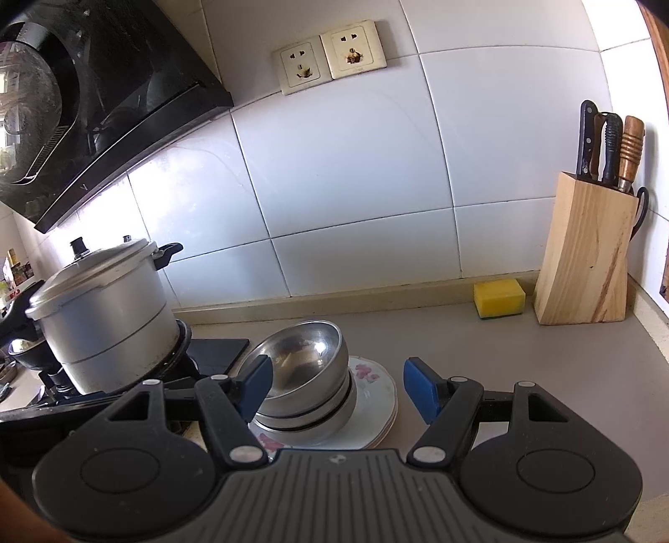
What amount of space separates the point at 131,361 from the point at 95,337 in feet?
0.220

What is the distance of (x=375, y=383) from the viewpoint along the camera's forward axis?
36.9cm

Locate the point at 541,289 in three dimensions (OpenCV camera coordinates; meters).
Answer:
(0.308, -0.003, 0.402)

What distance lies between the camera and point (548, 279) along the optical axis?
0.377 m

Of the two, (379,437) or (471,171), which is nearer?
(379,437)

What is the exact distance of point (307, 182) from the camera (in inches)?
19.29

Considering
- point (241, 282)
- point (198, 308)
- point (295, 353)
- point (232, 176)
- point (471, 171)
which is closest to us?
point (295, 353)

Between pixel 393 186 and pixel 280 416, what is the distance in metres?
0.366

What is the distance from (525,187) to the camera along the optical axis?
0.398m

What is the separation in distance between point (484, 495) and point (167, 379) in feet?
1.594

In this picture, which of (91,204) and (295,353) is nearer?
(295,353)

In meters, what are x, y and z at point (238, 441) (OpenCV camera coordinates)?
(-0.022, 0.033, 0.061)

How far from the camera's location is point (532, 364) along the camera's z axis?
1.120 feet

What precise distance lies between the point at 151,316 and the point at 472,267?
52.1 cm

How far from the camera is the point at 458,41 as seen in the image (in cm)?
31.0

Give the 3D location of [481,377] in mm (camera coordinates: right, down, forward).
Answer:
(180, 109, 354)

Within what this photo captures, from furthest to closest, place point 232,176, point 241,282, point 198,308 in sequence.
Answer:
point 198,308
point 241,282
point 232,176

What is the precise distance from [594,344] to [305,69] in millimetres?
578

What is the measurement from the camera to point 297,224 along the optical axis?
53.5 centimetres

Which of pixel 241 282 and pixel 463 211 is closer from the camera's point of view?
pixel 463 211

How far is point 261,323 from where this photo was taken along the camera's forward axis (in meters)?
0.638

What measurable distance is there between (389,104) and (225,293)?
513mm

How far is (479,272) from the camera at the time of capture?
492 millimetres
